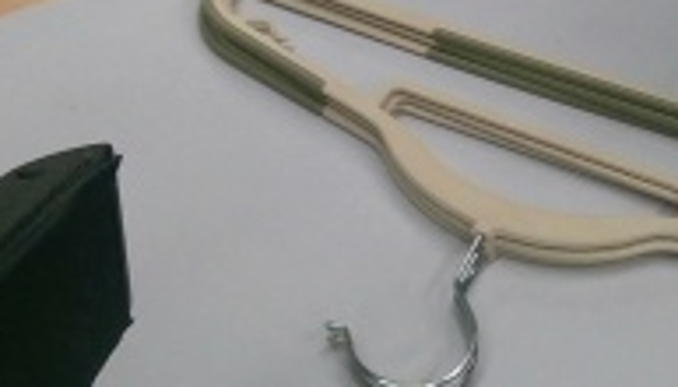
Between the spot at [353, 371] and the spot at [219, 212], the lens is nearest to the spot at [353, 371].
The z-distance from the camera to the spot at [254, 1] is 444mm.
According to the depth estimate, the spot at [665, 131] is 371mm from the camera.
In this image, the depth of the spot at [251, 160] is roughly 351mm.
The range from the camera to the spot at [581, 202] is 337mm.
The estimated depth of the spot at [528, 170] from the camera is 351mm.
